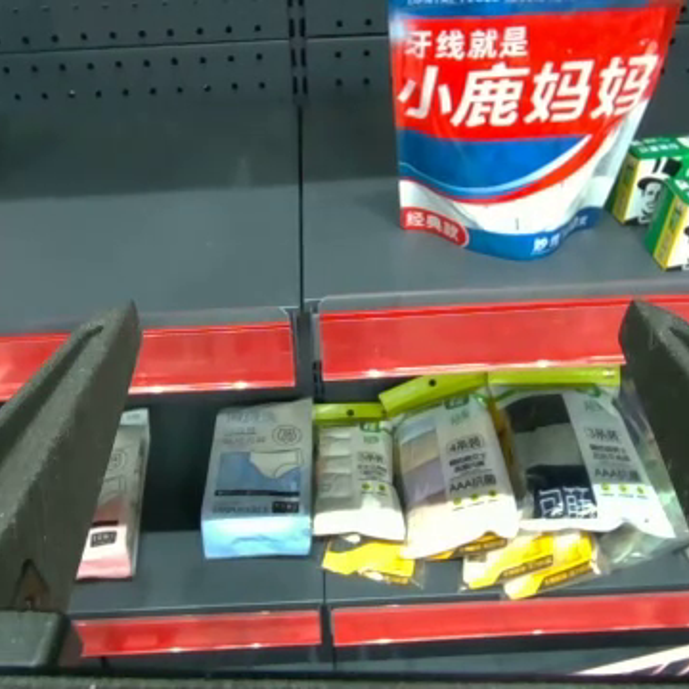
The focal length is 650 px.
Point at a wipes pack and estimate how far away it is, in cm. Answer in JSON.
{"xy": [257, 490], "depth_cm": 71.5}
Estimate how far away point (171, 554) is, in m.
0.71
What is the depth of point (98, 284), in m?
0.39
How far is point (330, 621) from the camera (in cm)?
68.1
